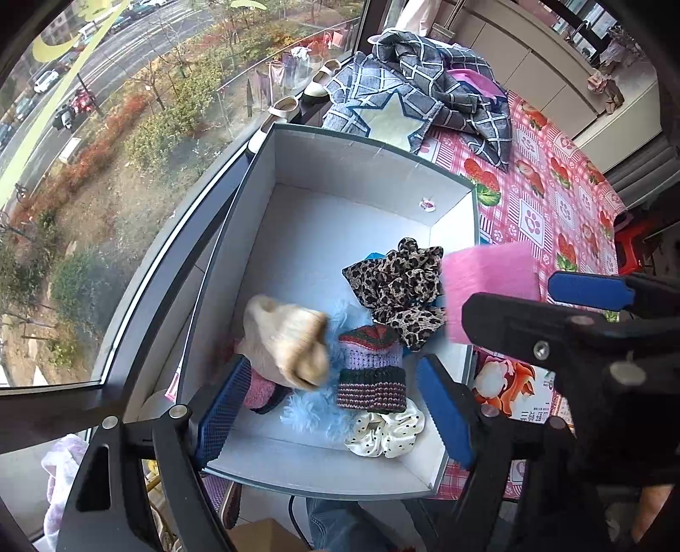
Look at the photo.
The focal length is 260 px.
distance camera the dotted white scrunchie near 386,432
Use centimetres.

19.8 centimetres

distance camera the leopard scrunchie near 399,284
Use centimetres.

21.2 centimetres

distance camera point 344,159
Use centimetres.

22.9 centimetres

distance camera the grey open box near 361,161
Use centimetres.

22.9 centimetres

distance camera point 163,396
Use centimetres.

65.0 centimetres

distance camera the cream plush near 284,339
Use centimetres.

18.5 centimetres

